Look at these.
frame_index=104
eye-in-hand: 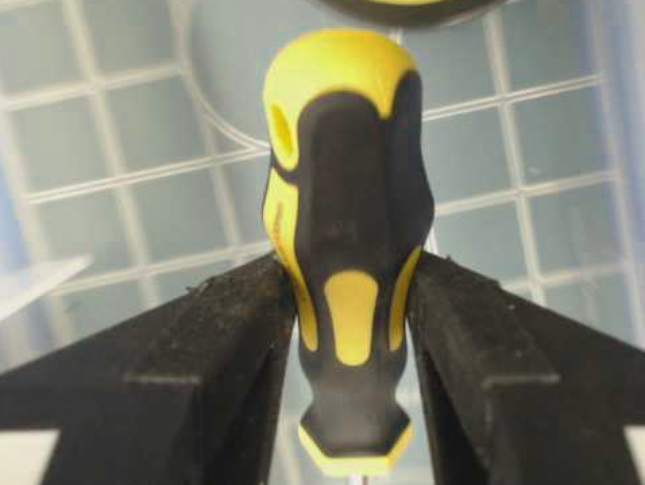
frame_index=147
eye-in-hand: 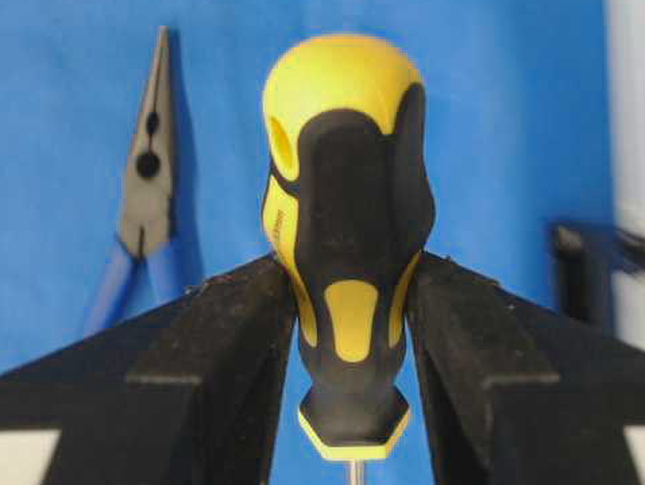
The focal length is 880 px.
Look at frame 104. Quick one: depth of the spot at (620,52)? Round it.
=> 22 cm
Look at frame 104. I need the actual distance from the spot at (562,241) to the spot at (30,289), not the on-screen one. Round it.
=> 14 cm
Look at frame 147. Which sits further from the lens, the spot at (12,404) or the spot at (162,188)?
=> The spot at (162,188)
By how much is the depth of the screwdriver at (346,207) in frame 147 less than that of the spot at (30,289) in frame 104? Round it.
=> 12 cm
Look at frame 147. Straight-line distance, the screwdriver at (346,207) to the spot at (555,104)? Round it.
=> 20 cm
